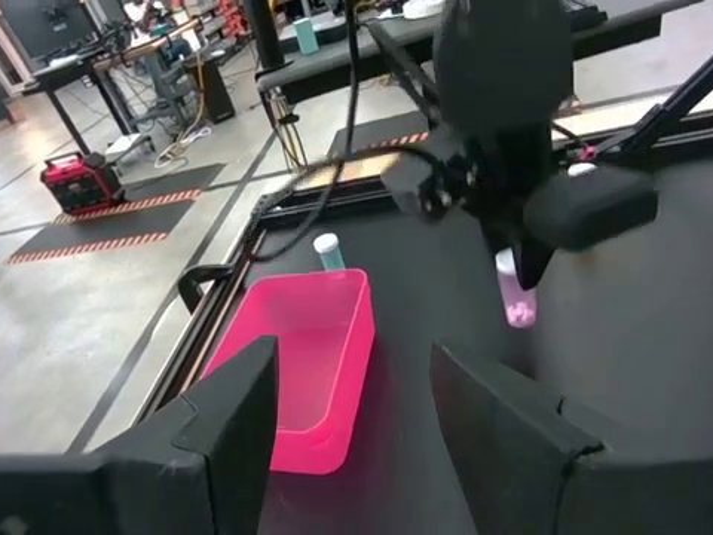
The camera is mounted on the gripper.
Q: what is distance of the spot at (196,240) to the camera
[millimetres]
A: 2635 mm.
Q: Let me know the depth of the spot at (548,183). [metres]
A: It's roughly 0.279 m from the lens.
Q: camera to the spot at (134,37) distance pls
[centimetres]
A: 353.4 cm.
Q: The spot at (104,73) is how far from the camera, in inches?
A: Somewhere near 137.5 in.
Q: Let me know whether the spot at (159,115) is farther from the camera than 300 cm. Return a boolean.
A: True
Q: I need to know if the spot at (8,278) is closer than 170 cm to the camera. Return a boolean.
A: False
